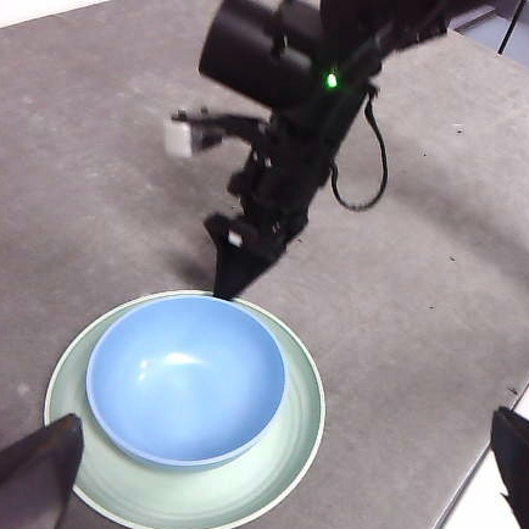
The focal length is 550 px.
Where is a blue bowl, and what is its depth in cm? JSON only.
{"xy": [187, 374], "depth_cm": 43.7}
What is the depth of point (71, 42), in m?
0.748
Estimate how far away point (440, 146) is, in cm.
74.0
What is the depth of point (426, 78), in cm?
85.7
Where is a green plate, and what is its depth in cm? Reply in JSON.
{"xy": [171, 502], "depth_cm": 37.2}
